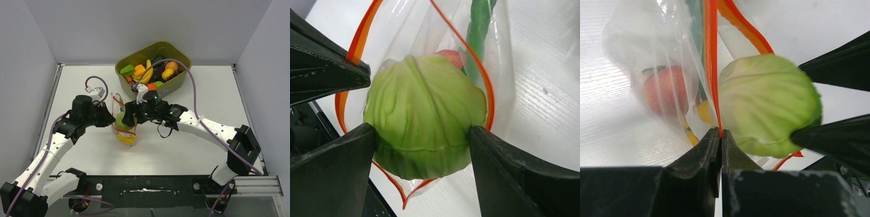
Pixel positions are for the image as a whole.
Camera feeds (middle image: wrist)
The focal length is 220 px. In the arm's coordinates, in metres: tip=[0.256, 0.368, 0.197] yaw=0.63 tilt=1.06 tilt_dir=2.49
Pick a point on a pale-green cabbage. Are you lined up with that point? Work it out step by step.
Pale-green cabbage: at (425, 114)
Spot straight below the gripper: (422, 126)
Offset right in the image: about 0.012 m
Offset up in the image: about 0.008 m
Image right, in the arm's axes = (cos(yaw), sin(yaw)) = (cos(0.63), sin(0.63)) = (0.808, 0.589)
Image up, in the arm's axes = (-sin(yaw), cos(yaw)) = (-0.589, 0.808)
Move = offset right * image right + offset up * image up = 0.012 * (0.808, 0.589) + 0.008 * (-0.589, 0.808) = (0.005, 0.014) m
Target = tip + move = (0.256, 0.368) + (0.005, 0.014) = (0.261, 0.382) m
Distance to move = sqrt(0.005^2 + 0.014^2) = 0.015 m
Lined up (within 0.02 m)? 0.015 < 0.02, so yes
